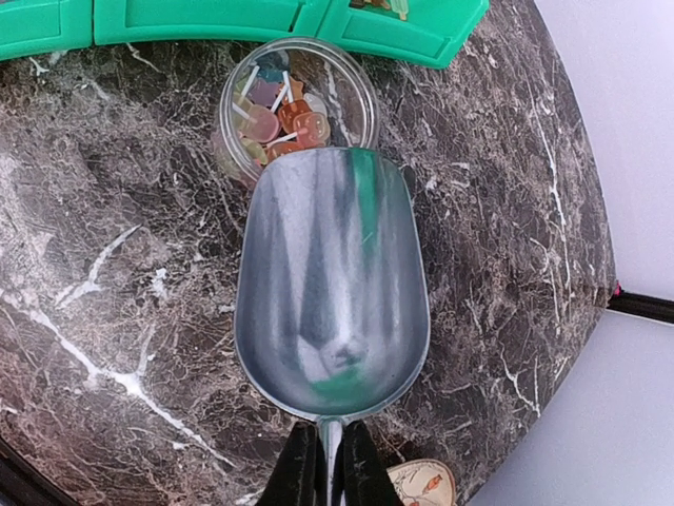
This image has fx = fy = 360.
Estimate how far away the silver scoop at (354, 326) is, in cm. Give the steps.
True span ≈ 6.2 cm
Endpoints: (235, 326), (429, 326)
Span in the image = 429 − 235 = 194 px
Distance = focal length × true span ÷ span in the image = 360 × 6.2 ÷ 194 = 11.5 cm
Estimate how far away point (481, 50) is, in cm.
30.0
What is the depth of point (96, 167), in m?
0.178
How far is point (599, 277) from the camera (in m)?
0.461
